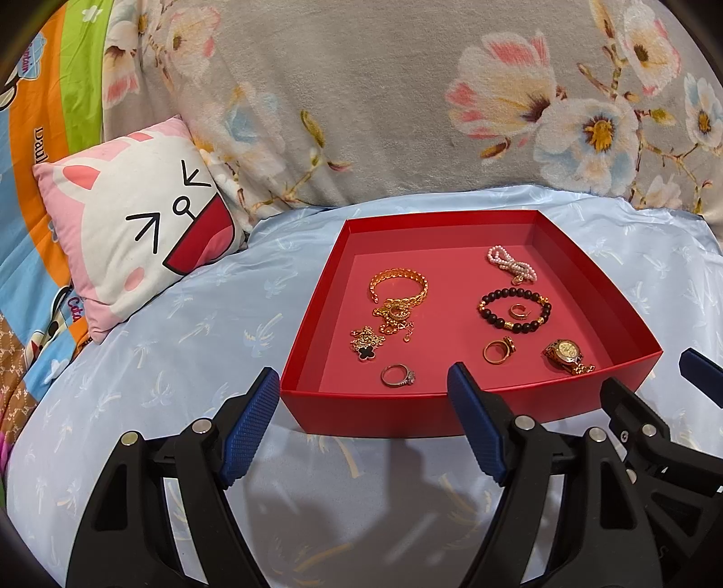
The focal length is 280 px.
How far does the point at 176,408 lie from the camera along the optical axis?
0.594ft

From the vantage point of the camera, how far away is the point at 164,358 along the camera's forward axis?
0.773ft

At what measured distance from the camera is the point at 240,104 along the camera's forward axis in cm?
37.1

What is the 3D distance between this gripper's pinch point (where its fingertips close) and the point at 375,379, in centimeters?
6.7

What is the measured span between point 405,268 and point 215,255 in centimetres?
37.1

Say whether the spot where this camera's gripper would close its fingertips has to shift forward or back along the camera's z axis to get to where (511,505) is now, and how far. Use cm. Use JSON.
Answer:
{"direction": "back", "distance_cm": 9.1}

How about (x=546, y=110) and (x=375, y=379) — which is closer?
(x=375, y=379)

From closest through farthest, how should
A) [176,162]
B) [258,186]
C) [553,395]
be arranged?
[553,395]
[176,162]
[258,186]

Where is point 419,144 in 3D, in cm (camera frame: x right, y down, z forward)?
(9.0, -23.3, 38.5)

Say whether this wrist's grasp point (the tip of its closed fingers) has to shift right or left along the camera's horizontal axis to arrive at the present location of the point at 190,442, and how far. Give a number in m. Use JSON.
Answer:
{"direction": "left", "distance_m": 0.049}

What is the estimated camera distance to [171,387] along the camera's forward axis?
20.1 cm

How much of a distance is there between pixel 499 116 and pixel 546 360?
0.35 meters

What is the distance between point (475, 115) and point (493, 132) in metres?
0.04

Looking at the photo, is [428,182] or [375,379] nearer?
[375,379]

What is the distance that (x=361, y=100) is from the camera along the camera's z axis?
1.145 ft

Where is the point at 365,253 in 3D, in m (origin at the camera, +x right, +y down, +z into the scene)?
(0.004, -0.049, 0.346)

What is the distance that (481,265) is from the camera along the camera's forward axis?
0.29 meters

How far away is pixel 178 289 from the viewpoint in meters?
0.37

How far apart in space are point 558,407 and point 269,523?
0.18 m

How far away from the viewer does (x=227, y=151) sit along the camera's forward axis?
45.4cm

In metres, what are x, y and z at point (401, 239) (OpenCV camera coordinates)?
(0.048, -0.065, 0.330)

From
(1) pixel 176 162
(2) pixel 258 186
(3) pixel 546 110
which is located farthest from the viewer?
(2) pixel 258 186

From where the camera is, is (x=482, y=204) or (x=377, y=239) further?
(x=482, y=204)

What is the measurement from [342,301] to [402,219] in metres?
0.12

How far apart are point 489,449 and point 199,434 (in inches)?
3.37

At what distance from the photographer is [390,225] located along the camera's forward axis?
0.32 metres

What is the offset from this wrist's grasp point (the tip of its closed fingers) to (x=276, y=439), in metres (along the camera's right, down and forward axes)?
(-0.056, 0.061, 0.027)
